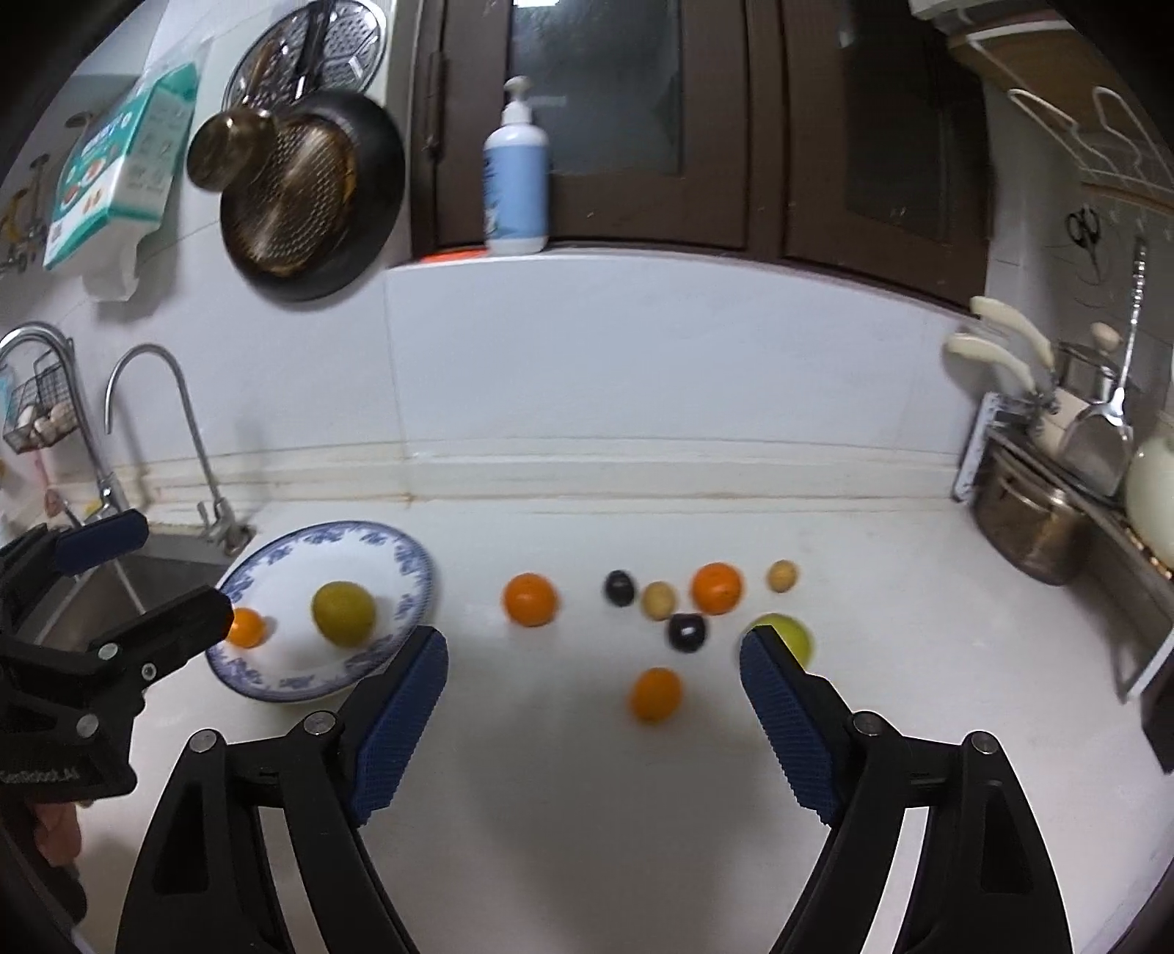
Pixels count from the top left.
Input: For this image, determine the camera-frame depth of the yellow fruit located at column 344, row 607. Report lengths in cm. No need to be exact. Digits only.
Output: 28
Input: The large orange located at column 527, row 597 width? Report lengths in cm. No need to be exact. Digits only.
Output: 4
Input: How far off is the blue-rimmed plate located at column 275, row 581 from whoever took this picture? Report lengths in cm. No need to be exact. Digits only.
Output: 34
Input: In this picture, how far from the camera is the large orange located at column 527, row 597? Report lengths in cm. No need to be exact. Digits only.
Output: 32
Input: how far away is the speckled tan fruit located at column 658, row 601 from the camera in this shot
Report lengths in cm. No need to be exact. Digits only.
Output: 33
